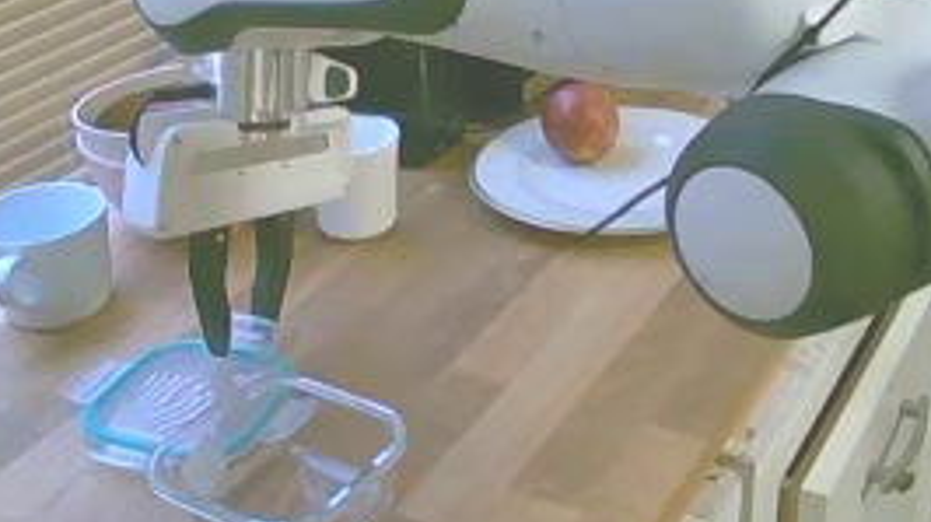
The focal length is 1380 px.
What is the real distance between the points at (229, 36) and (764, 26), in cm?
32.1
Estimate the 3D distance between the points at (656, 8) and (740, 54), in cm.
4.3
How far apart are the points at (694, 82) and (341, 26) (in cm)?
18.5
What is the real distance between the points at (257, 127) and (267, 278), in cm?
12.9
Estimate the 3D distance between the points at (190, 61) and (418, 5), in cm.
29.3
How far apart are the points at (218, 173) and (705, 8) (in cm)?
41.8
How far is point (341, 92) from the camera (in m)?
0.986
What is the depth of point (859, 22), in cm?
60.1
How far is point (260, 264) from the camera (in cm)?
100.8
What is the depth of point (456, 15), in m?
0.678
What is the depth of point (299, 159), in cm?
98.5
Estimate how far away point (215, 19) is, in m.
0.770
